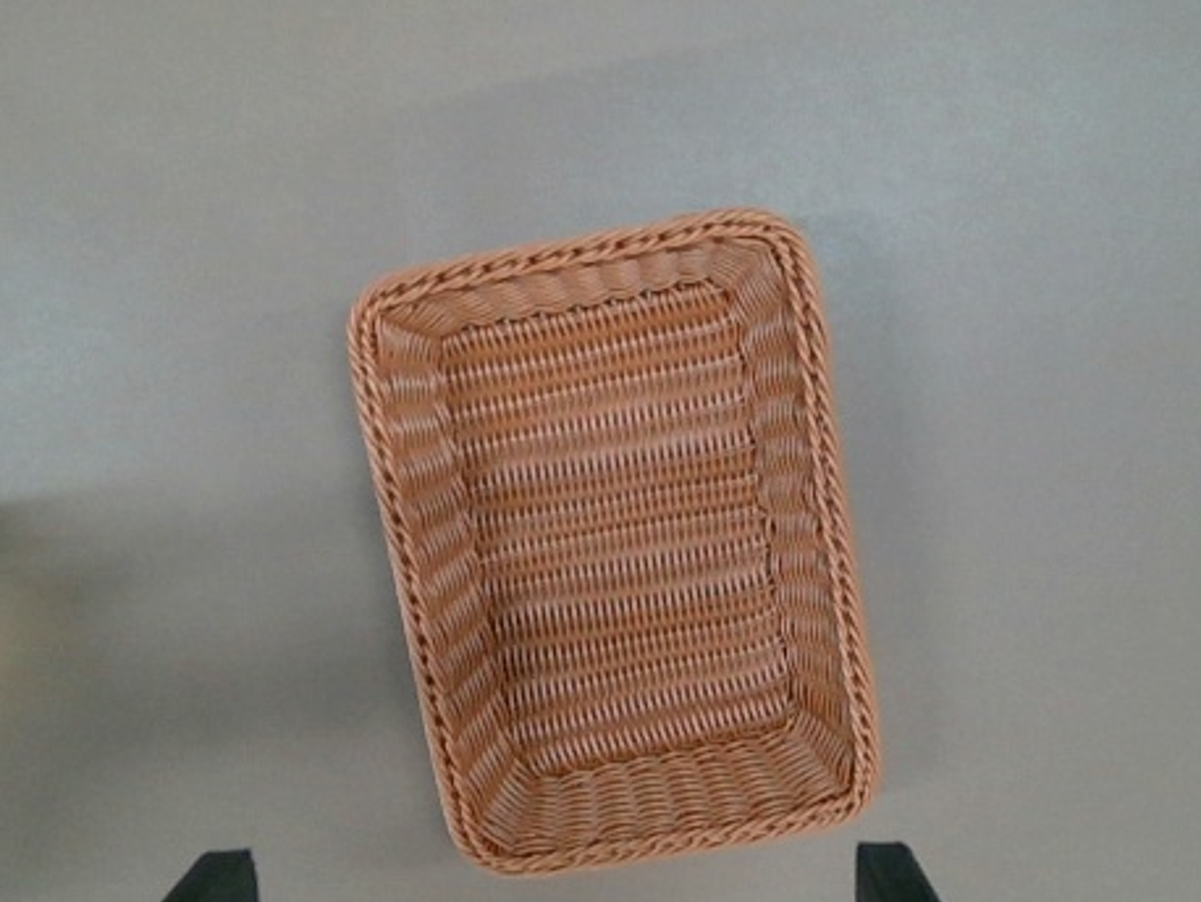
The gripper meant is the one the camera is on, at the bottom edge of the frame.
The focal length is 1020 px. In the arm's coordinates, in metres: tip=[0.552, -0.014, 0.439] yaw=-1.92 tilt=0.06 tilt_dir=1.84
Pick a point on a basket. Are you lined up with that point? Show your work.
Basket: pixel (604, 449)
Where the gripper would land: (633, 486)
Error right in the picture ≈ -0.016 m
Error up in the picture ≈ 0.021 m
Picture right, in the arm's axes = (cos(yaw), sin(yaw)) = (cos(-1.92), sin(-1.92)) = (-0.342, -0.940)
Picture up, in the arm's axes = (-sin(yaw), cos(yaw)) = (0.940, -0.342)
Move = error right × picture right + error up × picture up = -0.016 × (-0.342, -0.940) + 0.021 × (0.940, -0.342) = (0.025, 0.008) m
New position = tip + move = (0.552, -0.014) + (0.025, 0.008) = (0.577, -0.006) m
Length of the move = √(0.025² + 0.008²) = 0.026 m
Lined up (within 0.02 m)? 0.026 ≥ 0.02, so no
